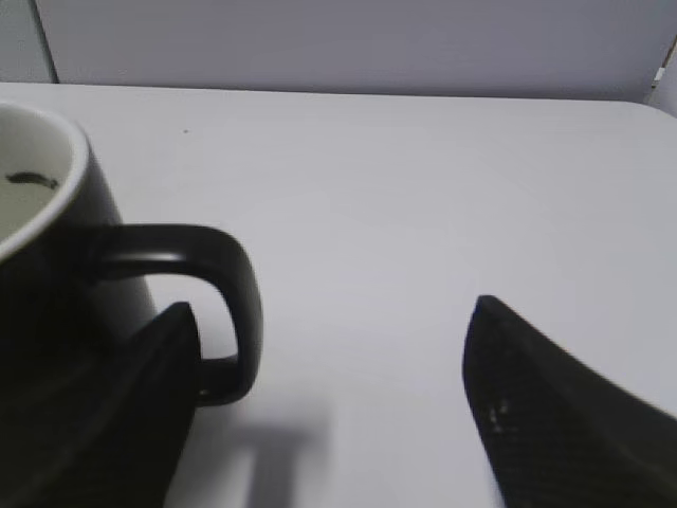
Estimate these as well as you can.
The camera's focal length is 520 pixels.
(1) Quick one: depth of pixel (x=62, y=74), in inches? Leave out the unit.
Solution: 13.2
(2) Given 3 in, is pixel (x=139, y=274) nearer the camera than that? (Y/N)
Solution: N
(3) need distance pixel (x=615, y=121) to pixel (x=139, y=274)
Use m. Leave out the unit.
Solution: 0.297
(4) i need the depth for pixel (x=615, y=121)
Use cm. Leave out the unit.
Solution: 31.0
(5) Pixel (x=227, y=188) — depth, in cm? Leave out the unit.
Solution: 24.8
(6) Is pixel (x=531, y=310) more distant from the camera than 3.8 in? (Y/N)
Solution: Y
